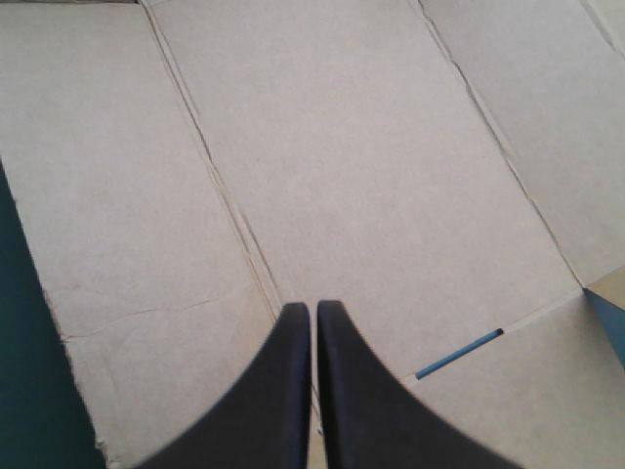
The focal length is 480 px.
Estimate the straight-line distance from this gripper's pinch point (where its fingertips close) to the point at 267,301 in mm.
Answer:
155

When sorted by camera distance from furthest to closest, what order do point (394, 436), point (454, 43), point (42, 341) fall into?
1. point (454, 43)
2. point (42, 341)
3. point (394, 436)

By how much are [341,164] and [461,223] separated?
0.085 meters

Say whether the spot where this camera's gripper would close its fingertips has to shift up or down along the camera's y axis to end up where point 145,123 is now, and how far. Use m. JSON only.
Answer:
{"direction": "up", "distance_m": 0.083}

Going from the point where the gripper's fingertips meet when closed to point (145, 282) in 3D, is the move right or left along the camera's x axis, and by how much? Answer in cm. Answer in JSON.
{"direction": "left", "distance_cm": 9.0}

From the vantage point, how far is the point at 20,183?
265 millimetres

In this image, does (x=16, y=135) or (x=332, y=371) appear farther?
(x=16, y=135)

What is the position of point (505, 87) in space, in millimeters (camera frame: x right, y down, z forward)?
(139, -87, 344)

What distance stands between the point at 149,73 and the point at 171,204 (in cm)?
8.5

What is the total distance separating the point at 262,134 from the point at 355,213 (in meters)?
0.076

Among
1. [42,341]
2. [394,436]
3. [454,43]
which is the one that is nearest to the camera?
[394,436]

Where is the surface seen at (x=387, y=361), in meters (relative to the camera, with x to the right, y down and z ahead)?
(0.045, 0.086, 0.275)

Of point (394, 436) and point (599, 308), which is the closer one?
point (394, 436)

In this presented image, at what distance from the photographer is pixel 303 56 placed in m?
0.322

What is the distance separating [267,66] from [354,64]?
2.36 inches

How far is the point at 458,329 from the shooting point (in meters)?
0.288

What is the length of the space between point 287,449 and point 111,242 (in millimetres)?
230

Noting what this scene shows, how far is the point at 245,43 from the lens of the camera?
316 mm

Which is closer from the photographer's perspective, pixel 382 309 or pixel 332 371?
pixel 332 371

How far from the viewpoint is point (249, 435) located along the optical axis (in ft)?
0.215

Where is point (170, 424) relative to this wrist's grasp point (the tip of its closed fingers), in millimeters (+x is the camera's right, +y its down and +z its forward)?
(-71, 77, 126)

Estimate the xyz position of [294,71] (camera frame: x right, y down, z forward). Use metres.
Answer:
(-0.009, -0.091, 0.317)

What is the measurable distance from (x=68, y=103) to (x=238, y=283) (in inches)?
5.68

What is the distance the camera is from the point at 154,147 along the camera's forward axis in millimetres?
285

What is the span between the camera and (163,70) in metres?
0.299

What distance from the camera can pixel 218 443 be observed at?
6.4 centimetres

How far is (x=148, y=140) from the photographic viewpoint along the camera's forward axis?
0.285 metres
